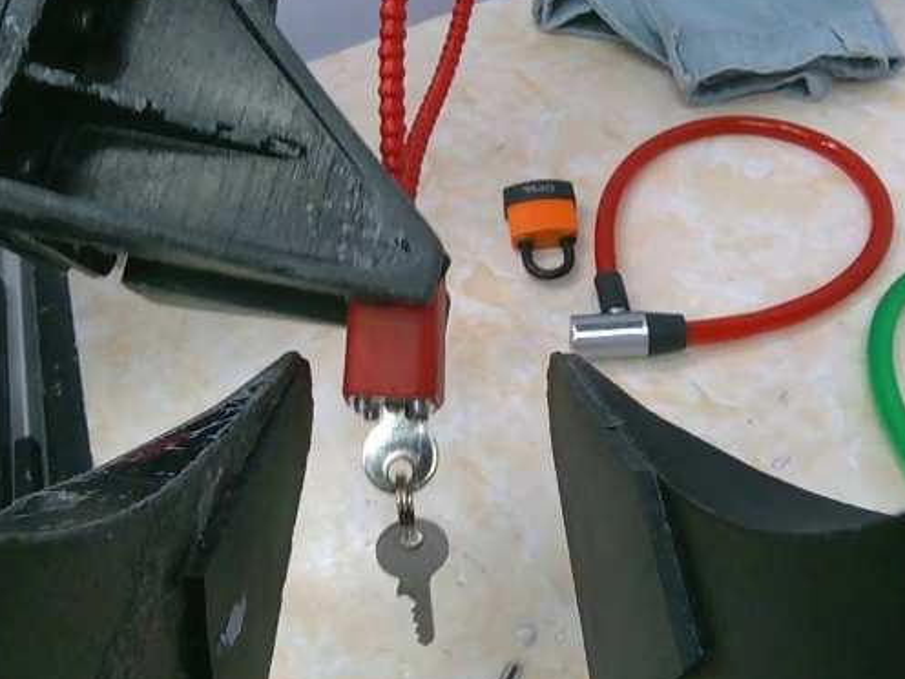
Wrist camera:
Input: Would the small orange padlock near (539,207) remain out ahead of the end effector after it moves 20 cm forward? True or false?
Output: True.
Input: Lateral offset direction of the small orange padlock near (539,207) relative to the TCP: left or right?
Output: right
